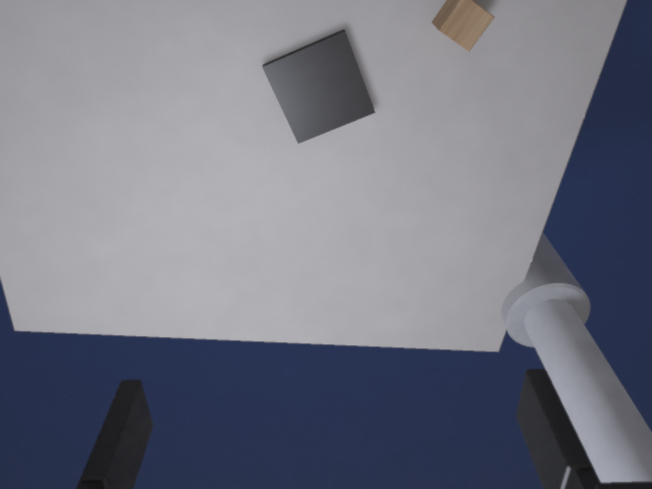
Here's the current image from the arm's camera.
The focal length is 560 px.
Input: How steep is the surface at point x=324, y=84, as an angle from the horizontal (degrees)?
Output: About 0 deg.
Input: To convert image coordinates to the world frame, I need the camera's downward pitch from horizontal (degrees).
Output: About 57 deg.
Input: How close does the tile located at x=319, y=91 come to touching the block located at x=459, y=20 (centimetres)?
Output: About 6.6 cm.
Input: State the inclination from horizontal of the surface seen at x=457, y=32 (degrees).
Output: About 0 deg.
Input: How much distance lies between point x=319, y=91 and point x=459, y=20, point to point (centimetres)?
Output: About 12.2 cm.
